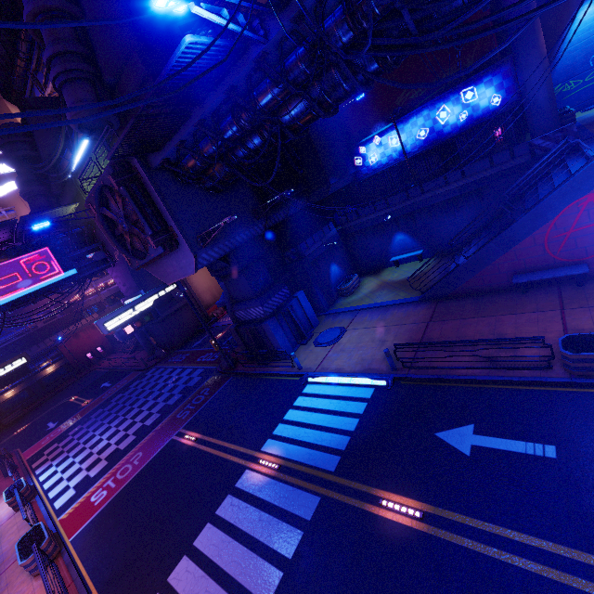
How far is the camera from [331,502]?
899 centimetres

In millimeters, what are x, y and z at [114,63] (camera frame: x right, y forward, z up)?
(-10679, 17391, 13668)

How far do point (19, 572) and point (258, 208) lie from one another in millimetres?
19803

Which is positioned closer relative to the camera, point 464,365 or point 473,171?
point 464,365

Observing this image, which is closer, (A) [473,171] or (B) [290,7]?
(B) [290,7]

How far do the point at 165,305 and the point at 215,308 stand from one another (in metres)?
6.44

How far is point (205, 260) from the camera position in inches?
600

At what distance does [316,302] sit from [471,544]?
632 inches

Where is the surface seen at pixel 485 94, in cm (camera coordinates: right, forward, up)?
(1314, 2066, 1410)

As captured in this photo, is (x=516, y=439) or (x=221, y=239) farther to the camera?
(x=221, y=239)

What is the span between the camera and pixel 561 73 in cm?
2270

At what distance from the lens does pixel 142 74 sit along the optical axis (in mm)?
16531

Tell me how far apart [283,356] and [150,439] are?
9.12m

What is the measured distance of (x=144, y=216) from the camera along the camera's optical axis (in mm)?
13305

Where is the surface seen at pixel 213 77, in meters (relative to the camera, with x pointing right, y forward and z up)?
(-2.56, 9.14, 6.76)

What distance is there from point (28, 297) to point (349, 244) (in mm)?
27581

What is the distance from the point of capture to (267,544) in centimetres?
875

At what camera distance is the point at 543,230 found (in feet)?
40.7

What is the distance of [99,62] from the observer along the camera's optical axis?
16922 mm

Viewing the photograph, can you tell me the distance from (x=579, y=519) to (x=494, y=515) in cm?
156

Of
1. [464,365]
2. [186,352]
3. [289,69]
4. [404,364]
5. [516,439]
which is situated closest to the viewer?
[516,439]

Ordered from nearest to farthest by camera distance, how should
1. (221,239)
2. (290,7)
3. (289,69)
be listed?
1. (290,7)
2. (289,69)
3. (221,239)

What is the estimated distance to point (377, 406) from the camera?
11.6m
